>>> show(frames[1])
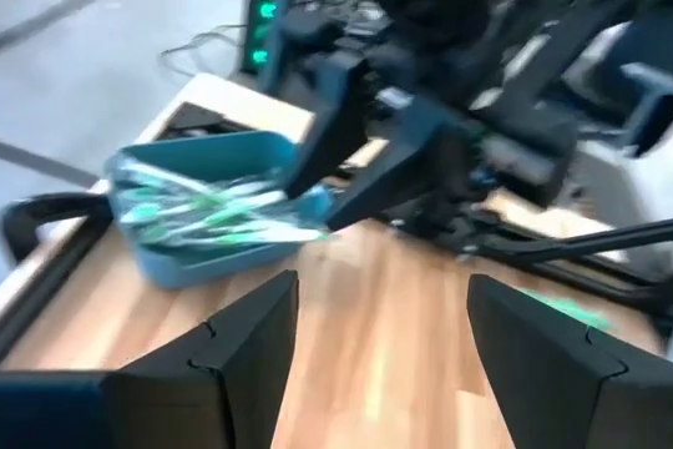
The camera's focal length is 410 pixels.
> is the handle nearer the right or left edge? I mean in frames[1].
Left
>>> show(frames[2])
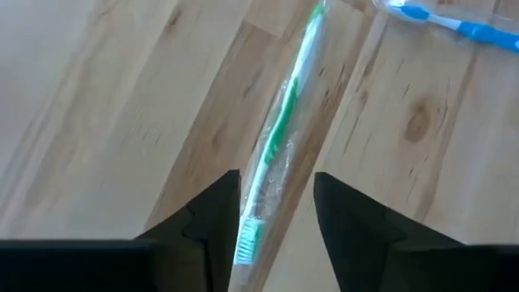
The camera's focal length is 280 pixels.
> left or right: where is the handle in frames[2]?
Right
